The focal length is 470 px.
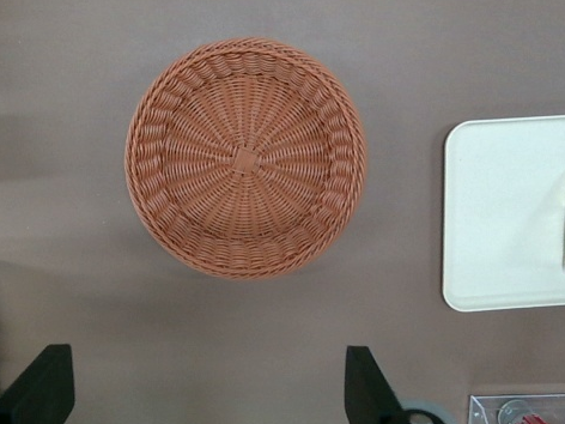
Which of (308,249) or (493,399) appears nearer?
(308,249)

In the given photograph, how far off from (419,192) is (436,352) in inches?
9.42

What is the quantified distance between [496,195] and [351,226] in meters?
0.201

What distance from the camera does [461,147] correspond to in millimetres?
636

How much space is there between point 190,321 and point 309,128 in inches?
12.39

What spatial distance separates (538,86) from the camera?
0.632 metres

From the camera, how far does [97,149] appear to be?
1.959ft

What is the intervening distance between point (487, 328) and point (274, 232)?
344mm

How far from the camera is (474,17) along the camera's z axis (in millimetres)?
608

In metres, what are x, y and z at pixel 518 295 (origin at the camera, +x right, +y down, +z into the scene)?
(0.334, 0.118, 0.685)

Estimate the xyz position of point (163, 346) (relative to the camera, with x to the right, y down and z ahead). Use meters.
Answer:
(-0.172, 0.194, 0.659)

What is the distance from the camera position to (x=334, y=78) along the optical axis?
1.800ft

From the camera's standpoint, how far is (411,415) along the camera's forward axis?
110 mm

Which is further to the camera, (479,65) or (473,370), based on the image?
(473,370)

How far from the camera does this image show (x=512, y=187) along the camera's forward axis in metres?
0.654

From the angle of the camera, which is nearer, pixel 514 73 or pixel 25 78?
pixel 25 78

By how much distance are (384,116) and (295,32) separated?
0.525 ft

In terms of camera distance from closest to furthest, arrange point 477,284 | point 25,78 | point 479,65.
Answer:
point 25,78 < point 479,65 < point 477,284

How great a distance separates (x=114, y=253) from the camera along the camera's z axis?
0.626 meters

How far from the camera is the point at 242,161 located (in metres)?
0.605

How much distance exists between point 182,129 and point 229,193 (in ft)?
0.335

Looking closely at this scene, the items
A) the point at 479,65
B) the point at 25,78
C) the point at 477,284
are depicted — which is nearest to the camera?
the point at 25,78

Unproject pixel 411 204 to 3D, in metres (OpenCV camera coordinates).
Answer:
(0.174, -0.011, 0.649)
